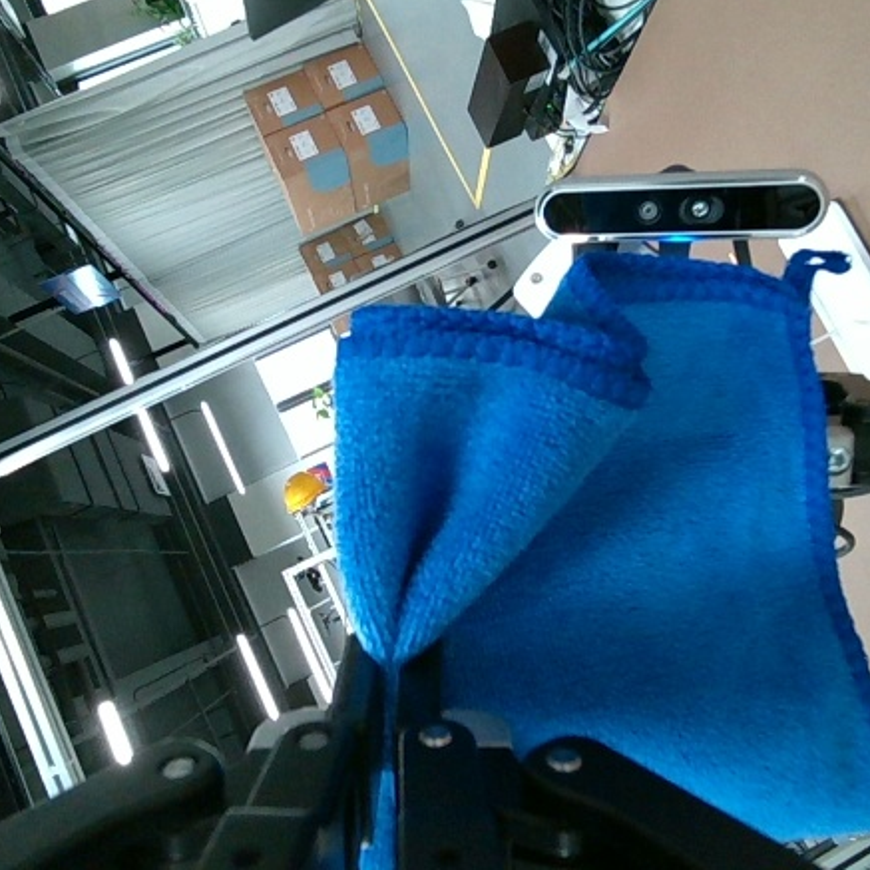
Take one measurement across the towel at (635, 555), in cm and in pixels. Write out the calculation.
True size ~ 10.6 cm
Endpoints: (343, 592), (835, 531)
Size in pixels = sqrt((835 - 343)**2 + (592 - 531)**2) = 496 px
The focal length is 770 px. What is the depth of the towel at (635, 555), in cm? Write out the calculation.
Depth = focal length * true size / size in pixels = 770 * 10.6 / 496 = 16.5 cm
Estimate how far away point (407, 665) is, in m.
0.14
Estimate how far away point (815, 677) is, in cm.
15.8
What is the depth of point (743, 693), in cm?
15.7
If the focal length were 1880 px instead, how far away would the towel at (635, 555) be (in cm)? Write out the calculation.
Depth = focal length * true size / size in pixels = 1880 * 10.6 / 496 = 40.2 cm
